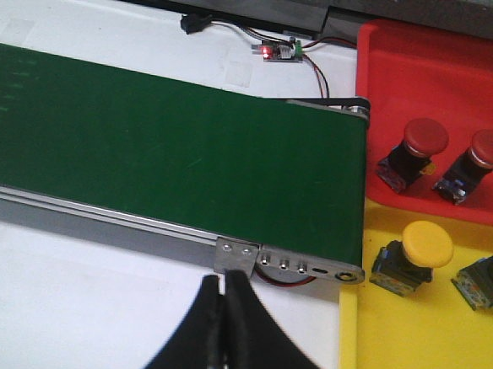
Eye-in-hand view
1. If you compare how far the yellow tray seen at (419,349) and the yellow button seen at (428,246) are from the gripper's fingertips, which one is closer?
the yellow button
2. Is the red button seen at (426,136) positioned on the right of my jaws?
yep
3. In the image, is the red button seen at (426,136) down or up with respect to the yellow button seen at (428,246)?
up
